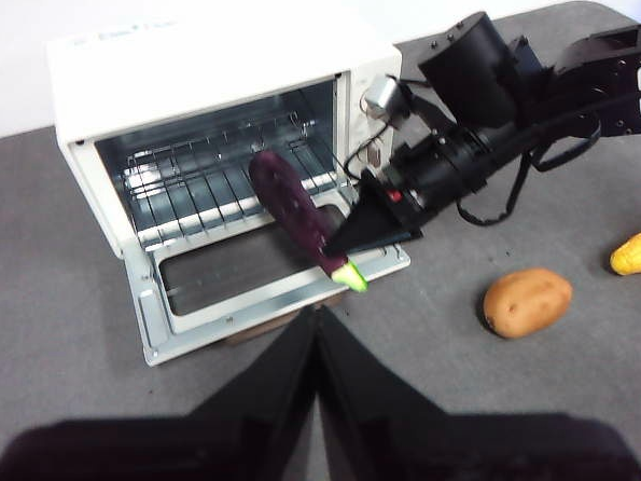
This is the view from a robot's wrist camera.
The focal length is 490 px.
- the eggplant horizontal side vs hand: Left.
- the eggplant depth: 506 millimeters.
